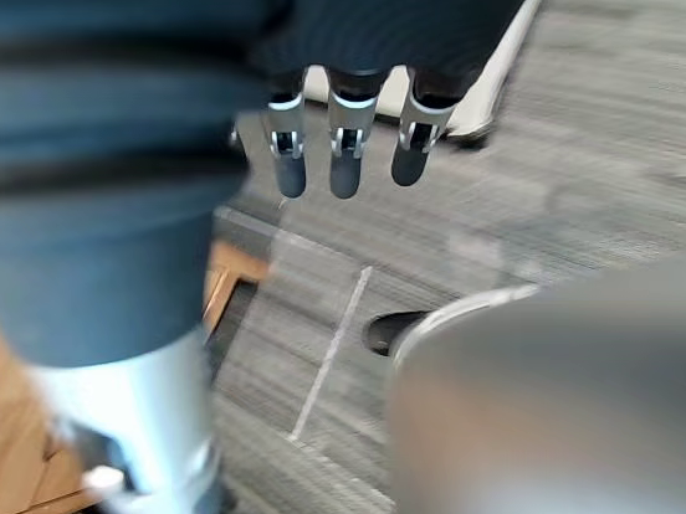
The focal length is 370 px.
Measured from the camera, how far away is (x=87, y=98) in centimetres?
4.4

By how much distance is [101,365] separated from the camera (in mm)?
67

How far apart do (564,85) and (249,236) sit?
61.1 cm

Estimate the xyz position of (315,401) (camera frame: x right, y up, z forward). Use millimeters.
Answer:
(-47, -243, 609)

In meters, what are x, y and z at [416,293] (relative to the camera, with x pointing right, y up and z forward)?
(0.120, -0.061, 0.616)

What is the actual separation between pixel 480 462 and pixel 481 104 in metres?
0.657

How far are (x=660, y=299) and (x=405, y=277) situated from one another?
485 millimetres

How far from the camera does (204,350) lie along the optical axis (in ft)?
0.277

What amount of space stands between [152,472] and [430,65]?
10.6 cm

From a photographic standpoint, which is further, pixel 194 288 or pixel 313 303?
pixel 313 303

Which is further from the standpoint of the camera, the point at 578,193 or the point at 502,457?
the point at 578,193

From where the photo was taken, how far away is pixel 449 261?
620mm

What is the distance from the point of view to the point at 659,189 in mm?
573

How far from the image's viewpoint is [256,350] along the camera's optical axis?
671 millimetres

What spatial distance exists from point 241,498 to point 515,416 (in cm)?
62.4

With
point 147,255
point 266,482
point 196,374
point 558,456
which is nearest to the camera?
point 147,255

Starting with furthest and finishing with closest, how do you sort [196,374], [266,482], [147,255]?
[266,482] → [196,374] → [147,255]

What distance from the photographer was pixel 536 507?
0.120 meters

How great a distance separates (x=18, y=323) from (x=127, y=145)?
0.127 feet

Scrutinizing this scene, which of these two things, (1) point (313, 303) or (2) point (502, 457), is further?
(1) point (313, 303)

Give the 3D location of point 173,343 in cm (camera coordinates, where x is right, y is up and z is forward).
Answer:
(-3.4, -1.7, 7.3)

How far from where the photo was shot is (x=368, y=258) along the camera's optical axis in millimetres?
661

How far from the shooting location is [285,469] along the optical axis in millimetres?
589
